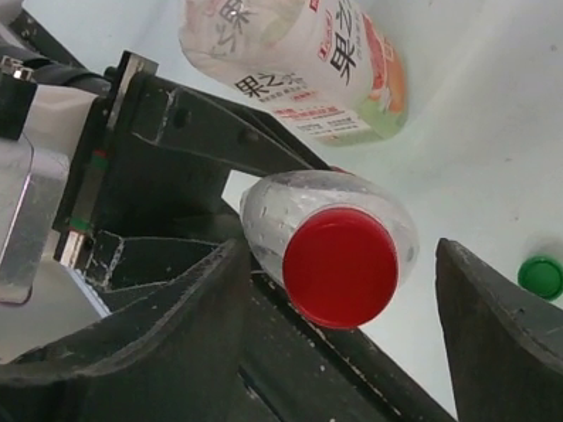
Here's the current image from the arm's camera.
<question>Adding atmospheric haze in post, where far objects fade toward gray, which of the green cap at [542, 275] or the red cap at [341, 268] would fade more toward gray?</question>
<answer>the green cap</answer>
<question>If the robot grabbed the red cap at [341, 268] when it meant to grab the green cap at [542, 275], did it err to the right or left?</question>
<answer>left</answer>
<question>If this photo were mirrored horizontally, which would appear on the right, the red cap at [341, 268] or the green cap at [542, 275]?</question>
<answer>the red cap</answer>
<question>First claim: the red cap at [341, 268] is closer to the camera than the green cap at [542, 275]. Second claim: the green cap at [542, 275] is closer to the camera than the red cap at [341, 268]. Which should be rejected, the second claim or the first claim?</question>
<answer>the second claim</answer>
